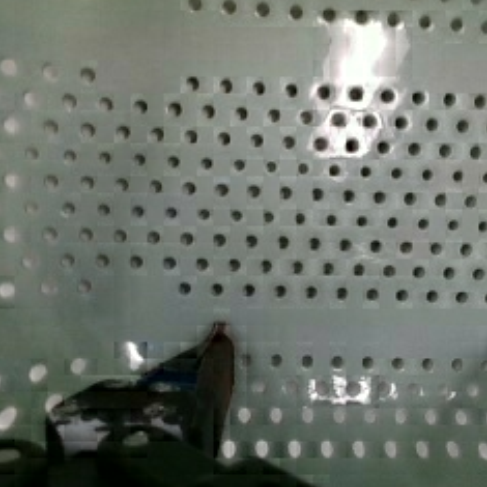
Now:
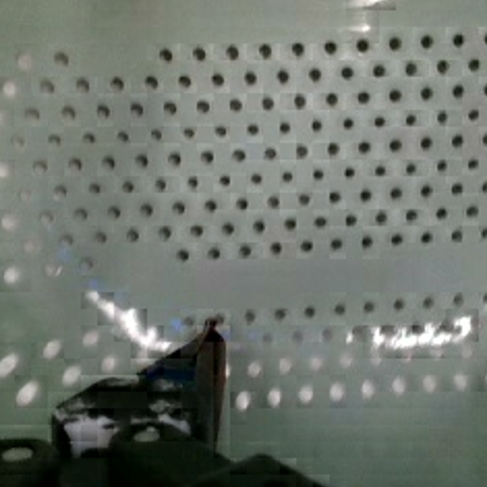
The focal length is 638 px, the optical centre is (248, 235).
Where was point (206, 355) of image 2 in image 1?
on the gripper
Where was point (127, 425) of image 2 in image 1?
on the gripper
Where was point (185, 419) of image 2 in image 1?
on the gripper
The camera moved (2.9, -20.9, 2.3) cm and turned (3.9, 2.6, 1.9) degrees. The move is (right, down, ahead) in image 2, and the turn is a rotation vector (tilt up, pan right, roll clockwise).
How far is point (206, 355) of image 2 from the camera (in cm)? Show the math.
Match in image 1: it moves with the camera, so can't triangulate
Estimated depth ≈ 14.0 cm
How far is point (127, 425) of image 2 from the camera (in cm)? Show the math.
Match in image 1: it moves with the camera, so can't triangulate
Estimated depth ≈ 10.7 cm
